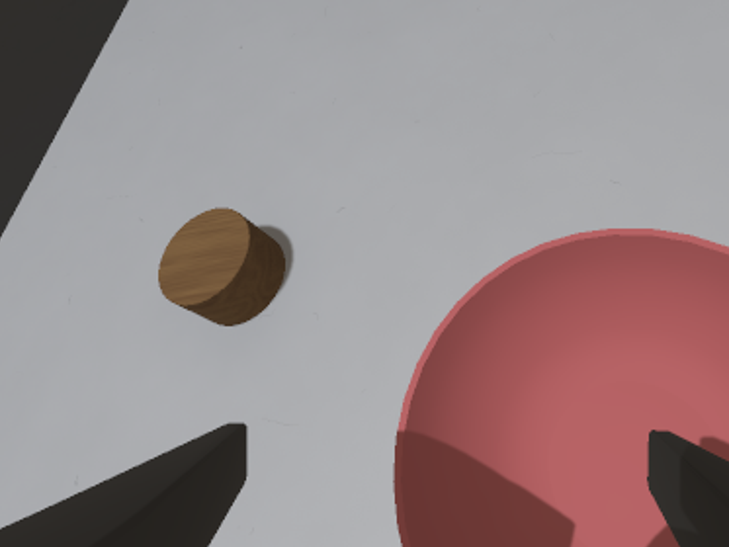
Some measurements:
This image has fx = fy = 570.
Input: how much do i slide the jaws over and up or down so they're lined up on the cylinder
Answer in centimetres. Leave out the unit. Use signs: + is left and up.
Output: [12.3, 2.4]
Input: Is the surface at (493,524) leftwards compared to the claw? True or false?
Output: false
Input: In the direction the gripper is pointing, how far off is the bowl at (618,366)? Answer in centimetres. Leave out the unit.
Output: 9.6
